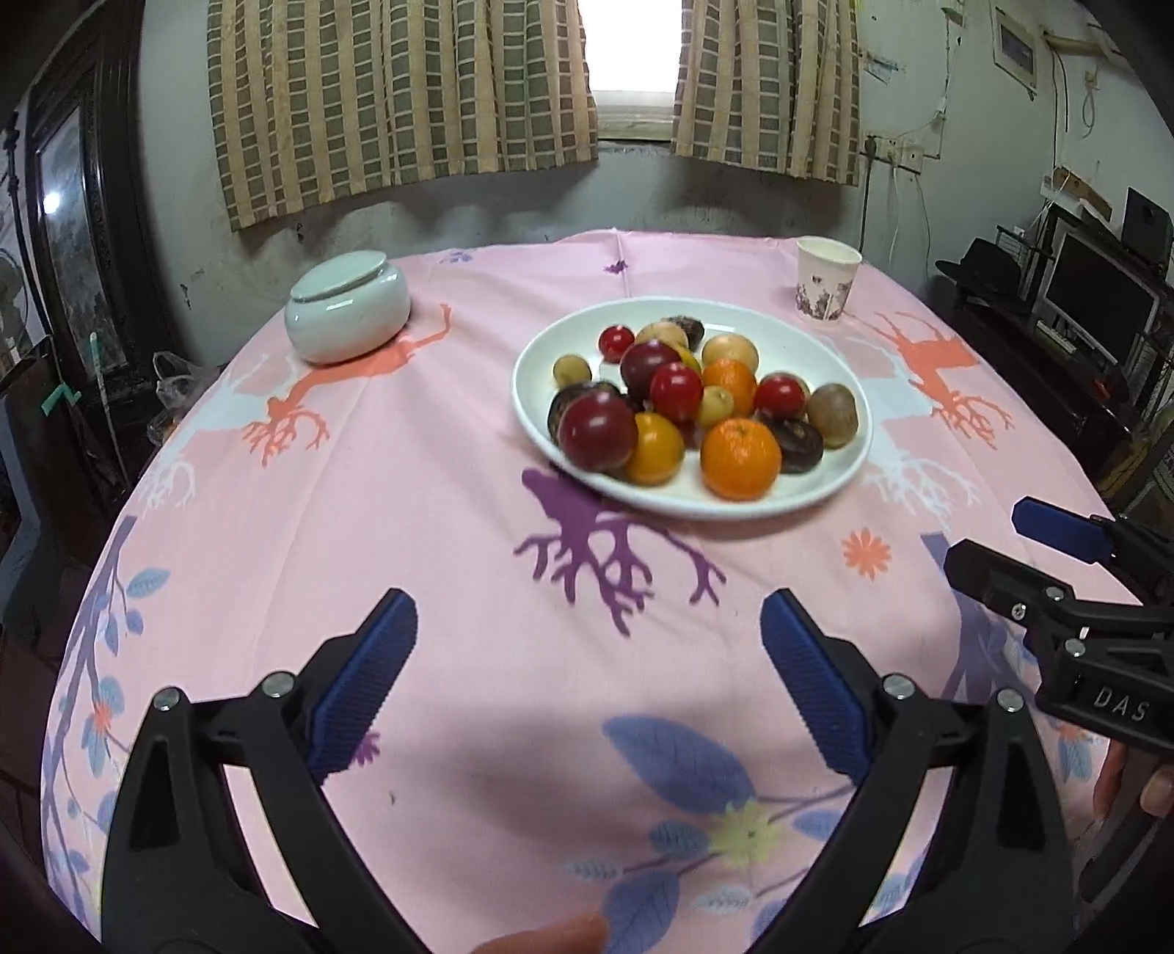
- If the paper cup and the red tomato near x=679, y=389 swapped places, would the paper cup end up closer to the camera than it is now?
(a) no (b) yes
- b
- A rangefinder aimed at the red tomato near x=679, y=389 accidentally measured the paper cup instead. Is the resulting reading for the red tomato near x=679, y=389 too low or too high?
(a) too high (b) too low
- a
